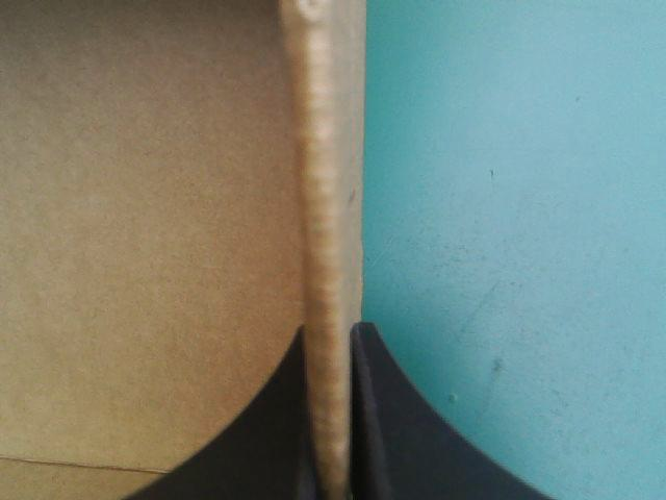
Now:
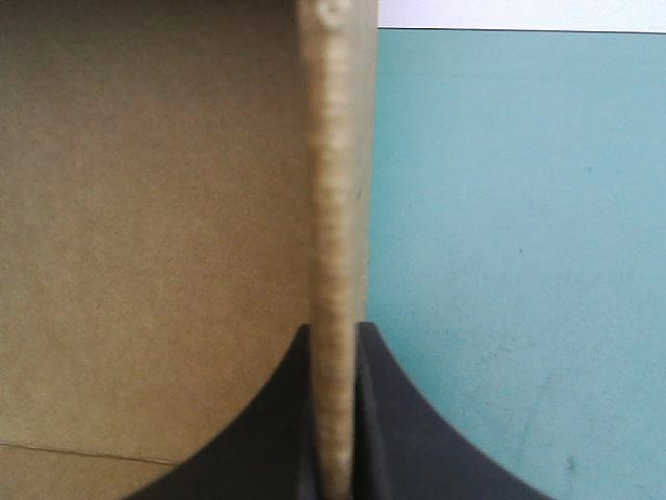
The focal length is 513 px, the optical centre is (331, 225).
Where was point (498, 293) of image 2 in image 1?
[453, 208]
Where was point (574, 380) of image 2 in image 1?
[506, 292]
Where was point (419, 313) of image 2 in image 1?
[377, 220]
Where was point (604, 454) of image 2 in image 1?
[519, 359]
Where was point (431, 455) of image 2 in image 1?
on the gripper
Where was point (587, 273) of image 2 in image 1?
[540, 197]
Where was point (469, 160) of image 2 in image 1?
[450, 81]
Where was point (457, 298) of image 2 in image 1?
[413, 210]
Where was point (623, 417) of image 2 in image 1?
[545, 328]
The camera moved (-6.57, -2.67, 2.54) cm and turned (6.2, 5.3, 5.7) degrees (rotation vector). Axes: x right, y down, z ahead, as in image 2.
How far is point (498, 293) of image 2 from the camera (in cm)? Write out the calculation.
Same point in image 1: (453, 208)
Lens distortion: small
Without the rotation = (453, 208) rotated by (-6.2, -5.3, -5.7) degrees = (404, 254)
Parallax in x = 404 - 498 = -94 px
Pixels from centre = 404 - 331 = 73 px
Depth = (focal length * move right - pixels from centre * move ahead) / parallax = (513 * (-6.57) - 73 * 2.54) / (-94) = (-3370.41 - 185.42) / (-94) = -3555.83 / (-94) = 37.8 cm
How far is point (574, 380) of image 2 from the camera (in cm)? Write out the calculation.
Same point in image 1: (506, 292)
Lens distortion: small
Without the rotation = (506, 292) rotated by (-6.2, -5.3, -5.7) degrees = (466, 331)
Parallax in x = 466 - 574 = -108 px
Pixels from centre = 466 - 331 = 135 px
Depth = (focal length * move right - pixels from centre * move ahead) / parallax = (513 * (-6.57) - 135 * 2.54) / (-108) = (-3370.41 - 342.9) / (-108) = -3713.31 / (-108) = 34.4 cm
